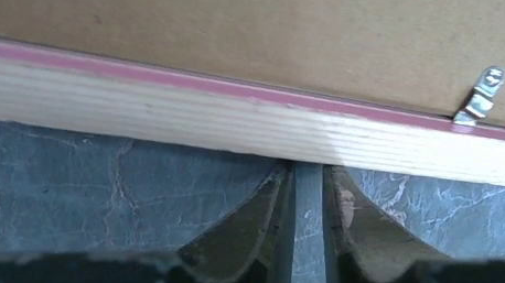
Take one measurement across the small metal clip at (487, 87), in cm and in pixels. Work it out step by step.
Actual size: about 2.1 cm
Edges: (465, 124), (501, 67)
Size in pixels = sqrt((501 - 465)^2 + (124 - 67)^2) = 67 px
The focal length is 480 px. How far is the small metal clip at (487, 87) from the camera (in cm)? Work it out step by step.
Distance from the camera = focal length * actual size / size in pixels = 480 * 2.1 / 67 = 15.0 cm
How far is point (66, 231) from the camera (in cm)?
14.1
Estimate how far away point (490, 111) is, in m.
0.16
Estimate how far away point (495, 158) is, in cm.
15.7
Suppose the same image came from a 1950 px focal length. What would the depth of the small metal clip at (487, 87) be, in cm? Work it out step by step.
Distance from the camera = focal length * actual size / size in pixels = 1950 * 2.1 / 67 = 61.1 cm
